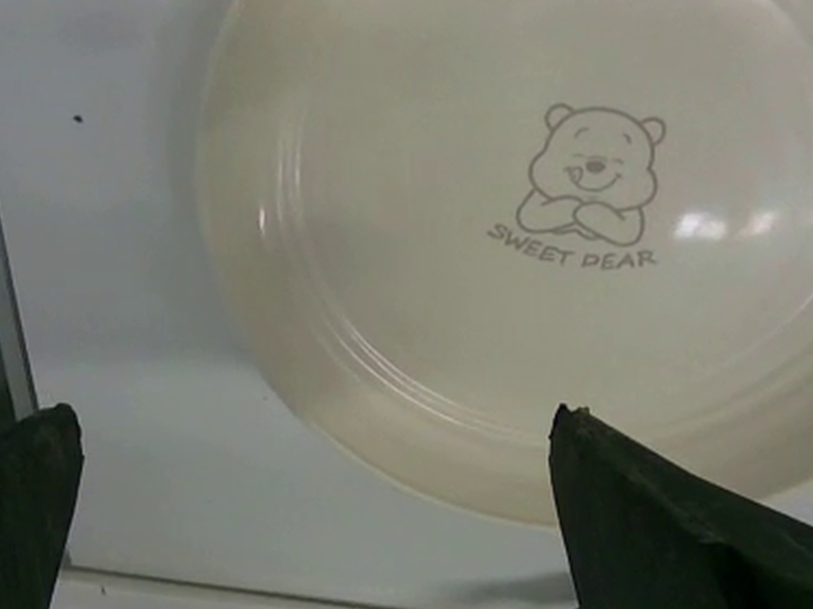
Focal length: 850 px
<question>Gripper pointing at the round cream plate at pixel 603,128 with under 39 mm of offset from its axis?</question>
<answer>nope</answer>
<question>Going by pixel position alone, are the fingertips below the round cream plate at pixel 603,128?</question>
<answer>Yep.</answer>
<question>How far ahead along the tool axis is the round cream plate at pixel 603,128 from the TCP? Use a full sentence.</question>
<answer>Along where the gripper points, the separation between its tips and the round cream plate at pixel 603,128 is 94 mm.</answer>
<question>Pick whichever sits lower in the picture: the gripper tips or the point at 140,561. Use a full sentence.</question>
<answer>In the picture, the point at 140,561 appears lower than the gripper tips.</answer>
